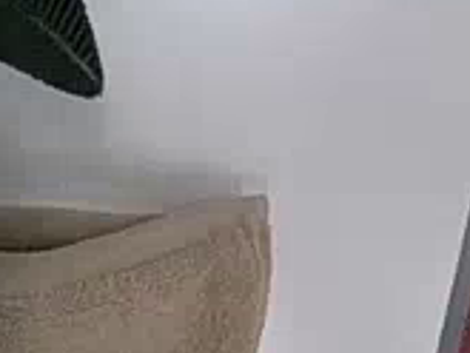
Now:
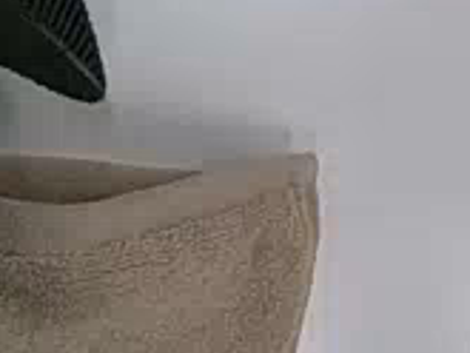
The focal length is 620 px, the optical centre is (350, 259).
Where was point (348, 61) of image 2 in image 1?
[298, 108]
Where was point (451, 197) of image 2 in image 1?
[401, 230]
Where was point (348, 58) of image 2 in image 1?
[298, 105]
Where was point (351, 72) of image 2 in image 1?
[301, 118]
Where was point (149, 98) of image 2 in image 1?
[109, 147]
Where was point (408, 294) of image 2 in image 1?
[362, 322]
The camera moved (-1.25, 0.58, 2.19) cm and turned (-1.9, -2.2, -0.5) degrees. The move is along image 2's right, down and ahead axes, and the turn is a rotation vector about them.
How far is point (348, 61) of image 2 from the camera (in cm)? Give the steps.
Match in image 1: (298, 108)
Lens distortion: small
With the camera's turn undone = (298, 108) rotated by (1.9, 2.2, 0.5) degrees = (323, 86)
Shift in x = 323 - 348 = -25 px
Pixels from centre = 323 - 350 = -27 px
Depth = (focal length * move right - pixels from centre * move ahead) / shift = (620 * (-1.25) - (-27) * 2.19) / (-25) = (-775 - (-59.13)) / (-25) = -715.87 / (-25) = 28.6 cm
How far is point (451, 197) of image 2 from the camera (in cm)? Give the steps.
Match in image 1: (401, 230)
Lens distortion: small
With the camera's turn undone = (401, 230) rotated by (1.9, 2.2, 0.5) degrees = (426, 210)
Shift in x = 426 - 451 = -25 px
Pixels from centre = 426 - 350 = 76 px
Depth = (focal length * move right - pixels from centre * move ahead) / shift = (620 * (-1.25) - 76 * 2.19) / (-25) = (-775 - 166.44) / (-25) = -941.44 / (-25) = 37.7 cm
